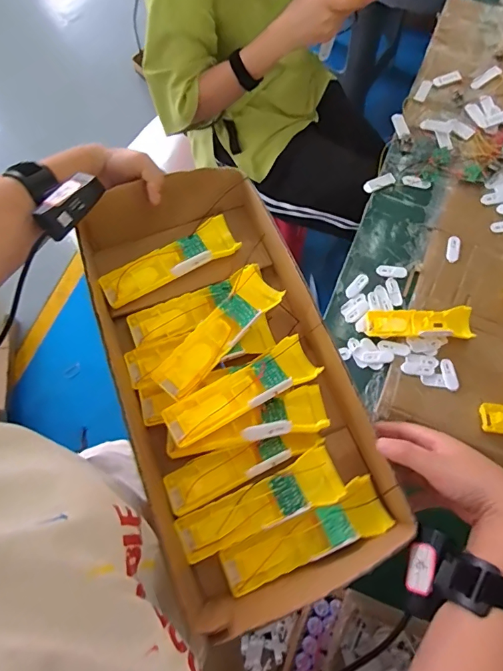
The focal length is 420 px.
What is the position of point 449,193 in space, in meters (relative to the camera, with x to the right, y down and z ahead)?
(0.357, -0.255, 0.757)

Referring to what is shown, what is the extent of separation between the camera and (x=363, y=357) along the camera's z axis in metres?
0.66

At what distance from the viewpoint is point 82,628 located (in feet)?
0.72

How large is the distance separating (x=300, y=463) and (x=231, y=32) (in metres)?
0.84

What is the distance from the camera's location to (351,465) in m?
0.42

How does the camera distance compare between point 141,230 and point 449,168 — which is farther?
point 449,168

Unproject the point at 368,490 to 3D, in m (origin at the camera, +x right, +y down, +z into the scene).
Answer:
(0.111, 0.147, 0.398)

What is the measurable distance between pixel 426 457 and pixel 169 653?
23.8 cm

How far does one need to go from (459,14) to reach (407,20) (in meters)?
0.84

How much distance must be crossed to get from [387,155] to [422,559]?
69.2 cm

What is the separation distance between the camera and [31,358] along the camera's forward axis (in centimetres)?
140.1

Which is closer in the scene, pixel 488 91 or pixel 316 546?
pixel 316 546

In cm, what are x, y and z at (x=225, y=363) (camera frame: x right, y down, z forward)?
(-2.8, 3.0, 46.2)

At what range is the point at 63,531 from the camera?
0.25m

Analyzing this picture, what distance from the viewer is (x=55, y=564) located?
0.23 metres

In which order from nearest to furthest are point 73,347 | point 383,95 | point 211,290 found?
point 211,290
point 73,347
point 383,95

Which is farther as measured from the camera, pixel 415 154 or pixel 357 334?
pixel 415 154

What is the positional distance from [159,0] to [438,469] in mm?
786

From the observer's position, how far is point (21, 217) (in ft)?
1.32

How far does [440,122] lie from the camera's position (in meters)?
0.80

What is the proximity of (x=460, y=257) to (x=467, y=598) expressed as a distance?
0.56 m

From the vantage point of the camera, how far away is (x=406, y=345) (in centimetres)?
65.9

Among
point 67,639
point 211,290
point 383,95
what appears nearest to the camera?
point 67,639
